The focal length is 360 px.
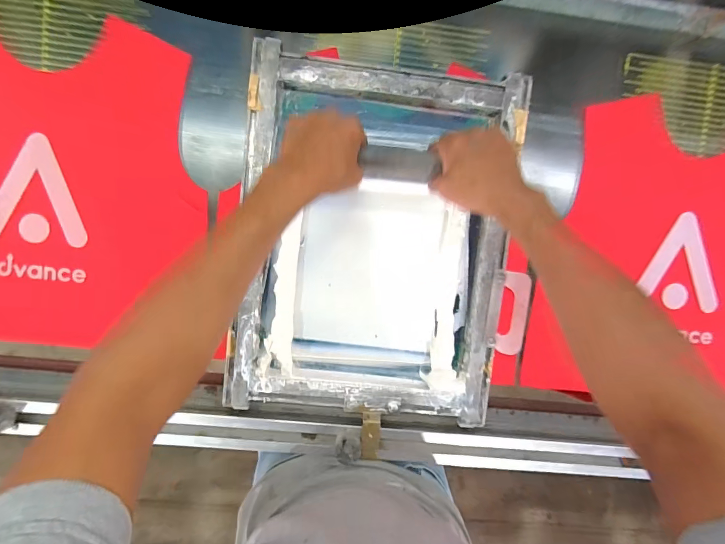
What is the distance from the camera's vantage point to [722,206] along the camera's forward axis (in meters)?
0.603

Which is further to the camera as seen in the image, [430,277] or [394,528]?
[430,277]

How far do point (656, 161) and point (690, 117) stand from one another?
0.258 feet

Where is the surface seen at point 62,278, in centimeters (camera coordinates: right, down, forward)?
(-44.1, 1.0, 53.0)

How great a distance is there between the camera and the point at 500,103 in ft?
1.694

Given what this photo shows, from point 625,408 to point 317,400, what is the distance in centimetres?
38.6

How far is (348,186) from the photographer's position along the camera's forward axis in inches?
15.00

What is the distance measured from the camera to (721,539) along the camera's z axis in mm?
200

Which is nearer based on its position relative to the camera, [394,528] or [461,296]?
[394,528]

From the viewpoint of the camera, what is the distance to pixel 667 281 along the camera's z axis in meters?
0.582

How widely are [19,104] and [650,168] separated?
93.4 centimetres

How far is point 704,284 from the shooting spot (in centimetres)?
57.4

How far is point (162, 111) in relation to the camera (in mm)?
531

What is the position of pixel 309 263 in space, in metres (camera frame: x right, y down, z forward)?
(-0.080, -0.013, 0.548)

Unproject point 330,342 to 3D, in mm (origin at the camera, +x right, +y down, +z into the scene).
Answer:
(-49, 109, 559)

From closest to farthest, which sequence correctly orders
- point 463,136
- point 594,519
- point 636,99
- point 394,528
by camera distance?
point 394,528, point 463,136, point 636,99, point 594,519

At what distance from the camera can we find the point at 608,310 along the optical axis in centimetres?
30.1

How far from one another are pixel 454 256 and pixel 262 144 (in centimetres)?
32.7

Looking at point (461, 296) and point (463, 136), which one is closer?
point (463, 136)

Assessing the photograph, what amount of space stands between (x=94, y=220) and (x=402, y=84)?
491 millimetres

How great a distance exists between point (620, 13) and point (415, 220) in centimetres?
42.5

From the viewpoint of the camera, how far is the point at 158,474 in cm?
131.5

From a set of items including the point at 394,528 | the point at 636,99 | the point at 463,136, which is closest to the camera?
the point at 394,528
